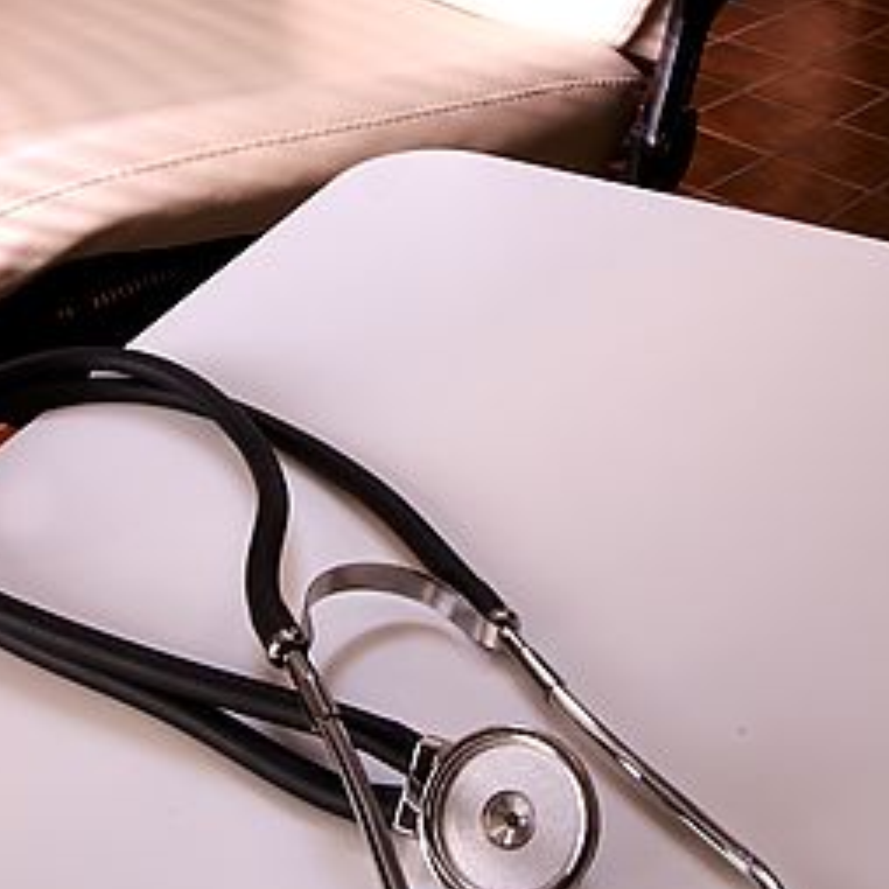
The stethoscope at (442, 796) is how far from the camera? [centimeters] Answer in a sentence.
Measured from the camera, the stethoscope at (442, 796) is 53.4 centimeters away.
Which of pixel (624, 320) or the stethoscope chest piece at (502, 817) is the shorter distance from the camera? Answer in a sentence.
Between pixel (624, 320) and the stethoscope chest piece at (502, 817), the one that comes first in depth is the stethoscope chest piece at (502, 817).
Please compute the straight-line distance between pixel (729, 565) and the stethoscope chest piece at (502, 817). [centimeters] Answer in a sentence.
The Euclidean distance from pixel (729, 565) to the stethoscope chest piece at (502, 817) measures 10.8 centimeters.
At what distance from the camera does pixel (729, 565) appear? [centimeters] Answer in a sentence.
The range from the camera to pixel (729, 565) is 60.0 centimeters.
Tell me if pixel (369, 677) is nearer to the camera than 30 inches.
Yep.
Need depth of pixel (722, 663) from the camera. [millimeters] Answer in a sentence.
Looking through the camera, pixel (722, 663) is about 575 millimeters away.
